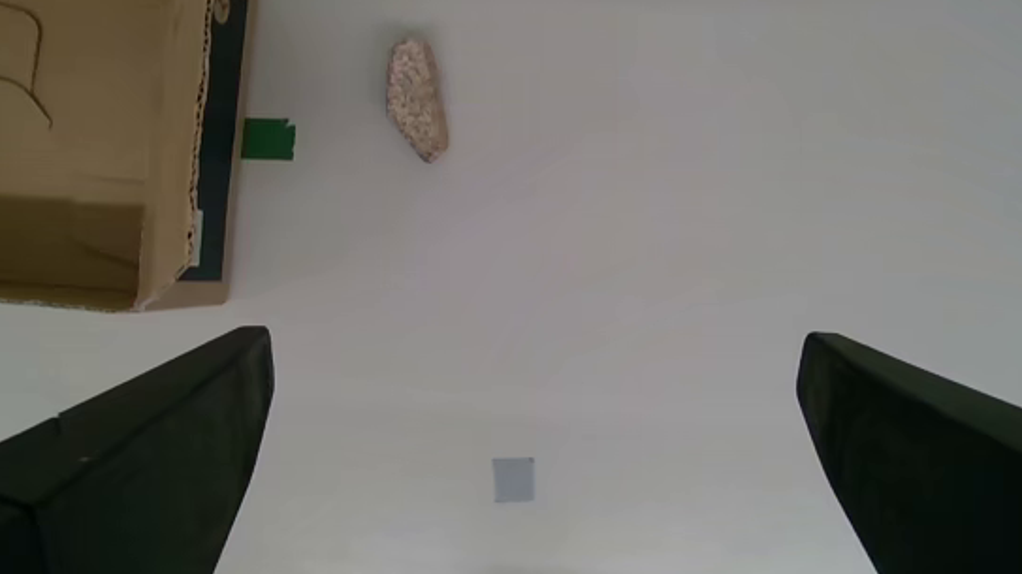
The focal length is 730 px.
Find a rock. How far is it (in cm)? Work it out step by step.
Position in the image: (413, 78)
Edge pixels: (405, 40), (424, 161)
Apparent size = √((424 − 405)² + (161 − 40)²) = 122 px
True size ≈ 6.8 cm
Depth = focal length × true size / apparent size = 730 × 6.8 / 122 = 40.7 cm
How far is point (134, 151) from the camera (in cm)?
43.3
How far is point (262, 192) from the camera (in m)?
0.436
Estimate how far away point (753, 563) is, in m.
0.409
